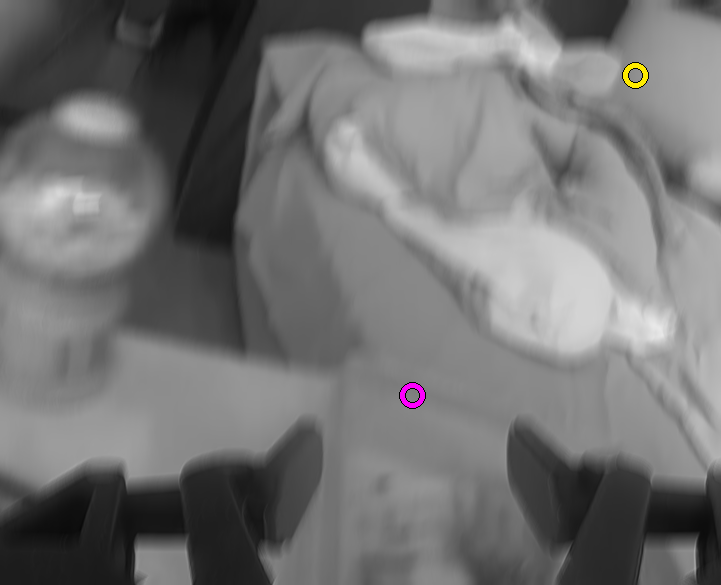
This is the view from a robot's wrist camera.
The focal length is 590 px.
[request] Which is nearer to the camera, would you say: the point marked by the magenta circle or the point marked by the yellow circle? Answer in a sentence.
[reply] Between the point marked by the yellow circle and the point marked by the magenta circle, the nearer to the camera turns out to be the point marked by the magenta circle.
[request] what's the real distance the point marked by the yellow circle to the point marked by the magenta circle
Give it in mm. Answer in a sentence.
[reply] The distance from the point marked by the yellow circle to the point marked by the magenta circle is 1508 mm.
